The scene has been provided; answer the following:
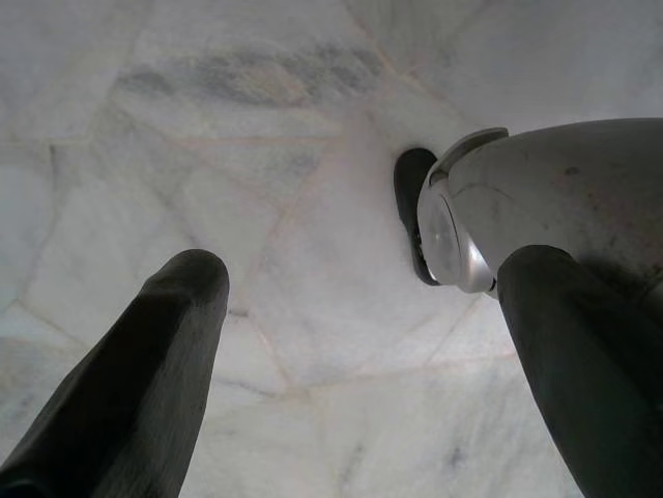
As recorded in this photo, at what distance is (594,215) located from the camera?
0.105m

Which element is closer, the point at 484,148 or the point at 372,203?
the point at 484,148

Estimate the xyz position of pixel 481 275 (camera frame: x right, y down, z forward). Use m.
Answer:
(0.082, 0.015, 0.237)

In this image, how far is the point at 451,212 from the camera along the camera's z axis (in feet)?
0.806

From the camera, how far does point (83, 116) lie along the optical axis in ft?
1.960

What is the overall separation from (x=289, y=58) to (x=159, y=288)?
54.5 centimetres

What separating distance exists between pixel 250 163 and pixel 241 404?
37.3cm

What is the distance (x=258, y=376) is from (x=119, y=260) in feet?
0.900

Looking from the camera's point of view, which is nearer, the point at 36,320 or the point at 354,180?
the point at 354,180

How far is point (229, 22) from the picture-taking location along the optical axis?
1.821 ft

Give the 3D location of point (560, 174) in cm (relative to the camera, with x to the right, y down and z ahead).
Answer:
(6.8, -2.2, 12.7)

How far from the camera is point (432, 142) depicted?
1.852ft

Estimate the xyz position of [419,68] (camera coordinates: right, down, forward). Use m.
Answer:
(0.109, -0.233, 0.548)

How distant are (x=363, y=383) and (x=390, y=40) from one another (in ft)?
1.588

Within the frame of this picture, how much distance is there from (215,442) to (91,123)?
52.3cm

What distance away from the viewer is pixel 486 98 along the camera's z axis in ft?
1.802

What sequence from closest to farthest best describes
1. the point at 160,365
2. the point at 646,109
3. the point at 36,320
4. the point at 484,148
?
the point at 160,365 < the point at 484,148 < the point at 646,109 < the point at 36,320

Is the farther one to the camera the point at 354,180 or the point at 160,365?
the point at 354,180

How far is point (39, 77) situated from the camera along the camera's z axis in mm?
592

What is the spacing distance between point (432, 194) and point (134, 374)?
0.793 feet

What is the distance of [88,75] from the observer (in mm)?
585

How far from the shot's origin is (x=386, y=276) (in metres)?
0.606

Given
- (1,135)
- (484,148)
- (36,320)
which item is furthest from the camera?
(36,320)
